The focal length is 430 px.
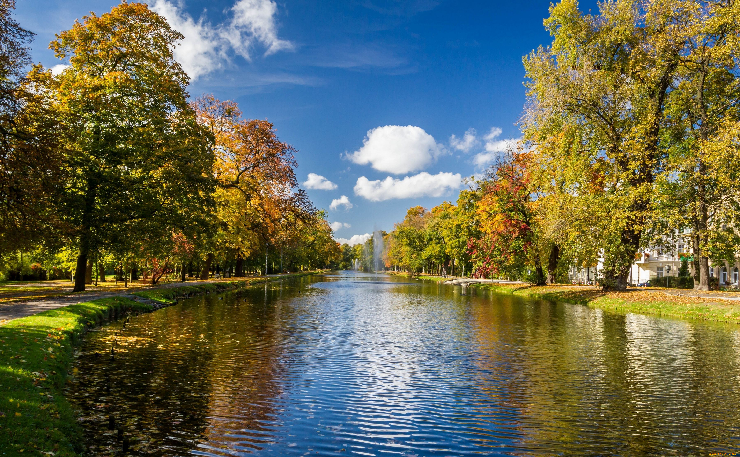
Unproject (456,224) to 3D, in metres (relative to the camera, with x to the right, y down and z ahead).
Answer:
(11.85, -0.54, 59.16)

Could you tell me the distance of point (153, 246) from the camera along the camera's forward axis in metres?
23.0

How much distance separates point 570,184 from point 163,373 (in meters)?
27.4

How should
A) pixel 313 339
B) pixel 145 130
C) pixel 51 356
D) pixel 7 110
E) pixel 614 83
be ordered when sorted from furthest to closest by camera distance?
pixel 614 83
pixel 145 130
pixel 313 339
pixel 7 110
pixel 51 356

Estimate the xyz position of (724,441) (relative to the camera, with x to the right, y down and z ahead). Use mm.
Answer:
(5140, 3101, 6230)

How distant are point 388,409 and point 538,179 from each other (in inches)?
1109

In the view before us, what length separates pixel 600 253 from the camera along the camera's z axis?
3161 centimetres

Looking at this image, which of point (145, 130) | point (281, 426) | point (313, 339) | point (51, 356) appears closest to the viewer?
point (281, 426)

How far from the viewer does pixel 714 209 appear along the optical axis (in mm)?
23688

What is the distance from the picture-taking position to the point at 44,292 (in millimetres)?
21688

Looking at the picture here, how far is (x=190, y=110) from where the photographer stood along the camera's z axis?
25.2 m

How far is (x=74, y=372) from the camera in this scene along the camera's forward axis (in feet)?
29.0

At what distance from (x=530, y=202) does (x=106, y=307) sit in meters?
32.3

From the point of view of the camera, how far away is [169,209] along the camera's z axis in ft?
78.4

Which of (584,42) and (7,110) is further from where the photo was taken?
(584,42)

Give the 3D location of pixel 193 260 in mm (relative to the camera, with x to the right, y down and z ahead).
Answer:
(-16789, 3074, 40906)

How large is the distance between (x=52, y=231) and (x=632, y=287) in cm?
3657

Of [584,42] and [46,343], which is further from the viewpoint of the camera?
[584,42]

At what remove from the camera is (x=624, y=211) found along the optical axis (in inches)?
995

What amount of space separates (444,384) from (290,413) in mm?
3439

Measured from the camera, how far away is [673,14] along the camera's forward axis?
24594 millimetres

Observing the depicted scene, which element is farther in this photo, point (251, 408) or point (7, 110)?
point (7, 110)

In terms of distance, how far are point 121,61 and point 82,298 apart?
1261 centimetres
